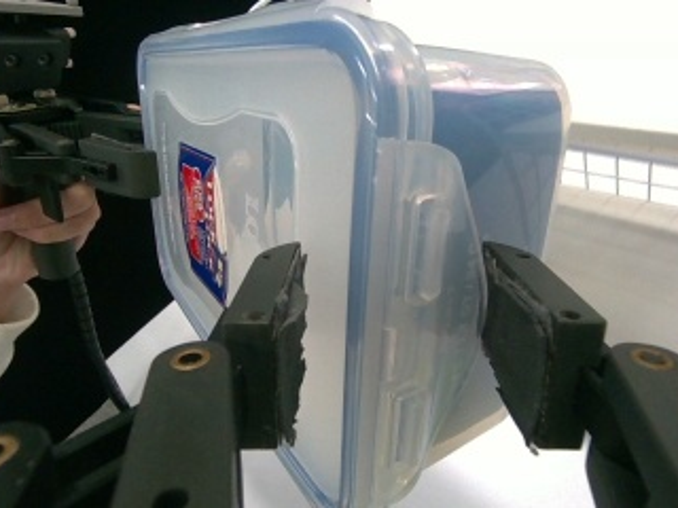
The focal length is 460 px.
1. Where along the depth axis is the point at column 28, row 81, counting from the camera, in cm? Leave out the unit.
25.8
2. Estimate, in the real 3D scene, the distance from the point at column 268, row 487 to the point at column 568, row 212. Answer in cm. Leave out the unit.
33.5
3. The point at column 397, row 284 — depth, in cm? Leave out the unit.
8.9
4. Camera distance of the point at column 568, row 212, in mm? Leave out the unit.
391
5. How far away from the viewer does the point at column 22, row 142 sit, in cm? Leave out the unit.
23.5
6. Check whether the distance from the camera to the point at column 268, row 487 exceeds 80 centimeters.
Nope
